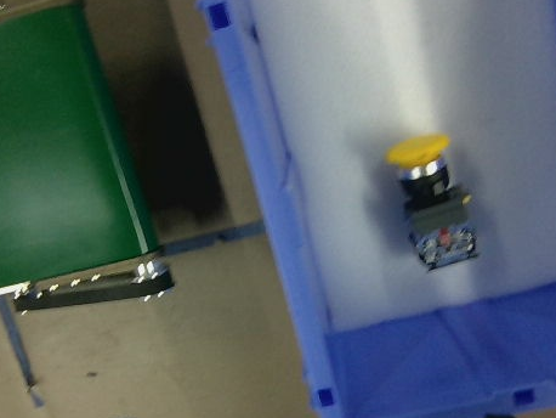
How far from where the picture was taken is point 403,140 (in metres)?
0.36

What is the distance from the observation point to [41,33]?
12.52 inches

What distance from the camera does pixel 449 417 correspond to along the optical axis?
0.966ft

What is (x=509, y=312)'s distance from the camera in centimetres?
35.8

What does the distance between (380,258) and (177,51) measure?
0.19 meters

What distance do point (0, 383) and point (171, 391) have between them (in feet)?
0.46

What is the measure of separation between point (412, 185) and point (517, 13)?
0.396 ft

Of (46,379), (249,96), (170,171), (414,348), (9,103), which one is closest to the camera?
(249,96)

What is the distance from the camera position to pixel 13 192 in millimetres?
338

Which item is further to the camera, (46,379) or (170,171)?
(46,379)

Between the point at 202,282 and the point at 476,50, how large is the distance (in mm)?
243

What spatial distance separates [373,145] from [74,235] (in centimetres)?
19.4

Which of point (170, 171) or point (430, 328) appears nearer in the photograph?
point (430, 328)

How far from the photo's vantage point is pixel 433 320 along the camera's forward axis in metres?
0.37

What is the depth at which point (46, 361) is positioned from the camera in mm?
438

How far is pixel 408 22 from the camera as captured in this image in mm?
346

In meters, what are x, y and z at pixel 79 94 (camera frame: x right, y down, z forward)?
(-0.114, -0.066, 0.325)

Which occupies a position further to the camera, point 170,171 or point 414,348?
point 170,171

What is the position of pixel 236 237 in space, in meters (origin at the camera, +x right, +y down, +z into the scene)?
(-0.031, 0.021, 0.410)

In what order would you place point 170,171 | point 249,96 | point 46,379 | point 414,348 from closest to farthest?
point 249,96
point 414,348
point 170,171
point 46,379

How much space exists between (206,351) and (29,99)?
22.2 centimetres

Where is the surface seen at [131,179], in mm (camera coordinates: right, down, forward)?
(-88, -18, 337)

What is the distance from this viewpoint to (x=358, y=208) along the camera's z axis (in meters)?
0.37
